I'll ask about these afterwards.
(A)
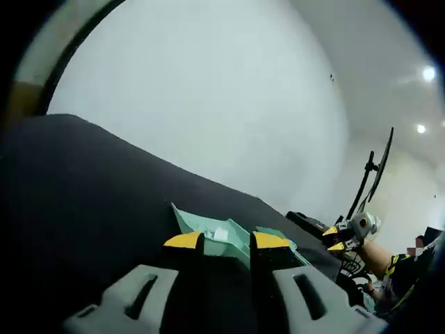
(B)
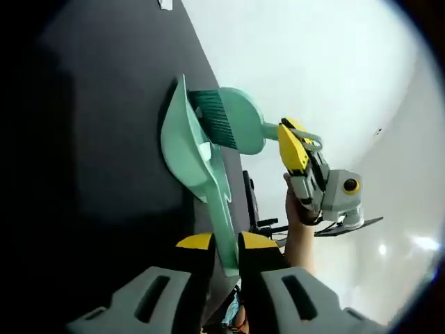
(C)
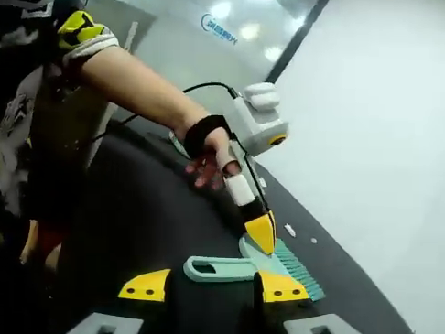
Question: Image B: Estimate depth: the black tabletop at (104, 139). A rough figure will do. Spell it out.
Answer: Fifty-six millimetres

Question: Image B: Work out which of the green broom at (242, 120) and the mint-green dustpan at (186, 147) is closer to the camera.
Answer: The mint-green dustpan

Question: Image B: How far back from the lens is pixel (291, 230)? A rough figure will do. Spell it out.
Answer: Two hundred fifty-four millimetres

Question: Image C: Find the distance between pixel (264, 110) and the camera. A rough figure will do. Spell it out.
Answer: Two hundred twenty-two millimetres

